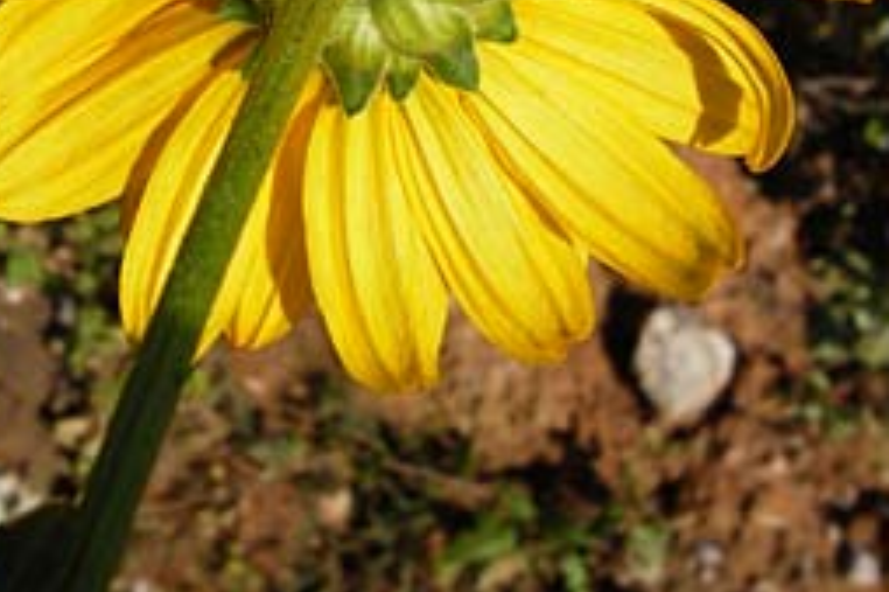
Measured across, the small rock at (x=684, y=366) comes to 1.4 centimetres.
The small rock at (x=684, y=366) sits 46.0 centimetres from the camera.
